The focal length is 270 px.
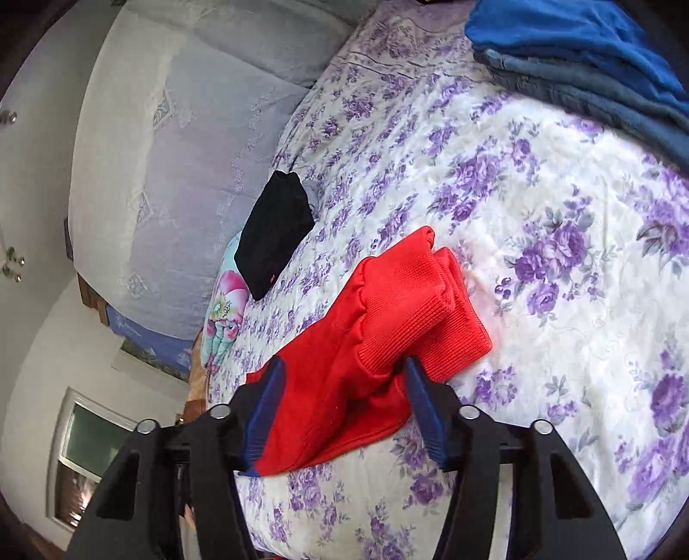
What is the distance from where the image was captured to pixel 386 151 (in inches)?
12.90

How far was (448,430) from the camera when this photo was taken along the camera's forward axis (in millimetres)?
71

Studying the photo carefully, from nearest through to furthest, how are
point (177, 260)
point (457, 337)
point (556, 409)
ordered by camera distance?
point (556, 409)
point (457, 337)
point (177, 260)

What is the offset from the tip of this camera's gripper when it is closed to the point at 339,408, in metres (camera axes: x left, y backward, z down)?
(0.005, -0.022, 0.033)

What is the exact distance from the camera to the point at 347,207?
373 mm

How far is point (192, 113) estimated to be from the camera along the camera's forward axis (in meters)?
0.62

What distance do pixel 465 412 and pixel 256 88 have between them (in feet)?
2.83

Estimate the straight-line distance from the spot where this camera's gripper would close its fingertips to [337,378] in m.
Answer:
0.02

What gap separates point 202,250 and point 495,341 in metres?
1.16

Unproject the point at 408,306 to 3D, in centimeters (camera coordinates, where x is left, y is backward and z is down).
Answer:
(-2.9, -12.0, 0.6)

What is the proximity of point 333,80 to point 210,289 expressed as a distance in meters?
1.05

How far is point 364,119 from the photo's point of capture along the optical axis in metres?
0.49

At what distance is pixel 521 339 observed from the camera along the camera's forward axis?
9.5 cm

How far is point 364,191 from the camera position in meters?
0.35

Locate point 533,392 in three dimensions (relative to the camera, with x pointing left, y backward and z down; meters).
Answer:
(-0.074, -0.080, 0.039)

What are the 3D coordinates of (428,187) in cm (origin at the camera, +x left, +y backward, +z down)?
(-7.0, -20.7, -9.1)

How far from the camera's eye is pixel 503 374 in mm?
96

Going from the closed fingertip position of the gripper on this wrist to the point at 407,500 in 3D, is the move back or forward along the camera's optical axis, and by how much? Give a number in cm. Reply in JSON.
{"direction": "back", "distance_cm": 2.0}

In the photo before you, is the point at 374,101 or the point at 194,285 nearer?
the point at 374,101

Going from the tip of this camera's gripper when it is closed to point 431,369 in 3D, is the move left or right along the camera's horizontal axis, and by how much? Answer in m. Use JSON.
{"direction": "right", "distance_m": 0.039}

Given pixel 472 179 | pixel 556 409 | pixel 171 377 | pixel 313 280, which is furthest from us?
pixel 171 377

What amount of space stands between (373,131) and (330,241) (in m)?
0.25

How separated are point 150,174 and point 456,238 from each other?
1.12 m

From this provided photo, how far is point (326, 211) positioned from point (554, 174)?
1.325 feet

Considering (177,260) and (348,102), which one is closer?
(348,102)

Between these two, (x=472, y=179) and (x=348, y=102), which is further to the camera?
(x=348, y=102)

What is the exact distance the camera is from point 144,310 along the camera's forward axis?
3.853ft
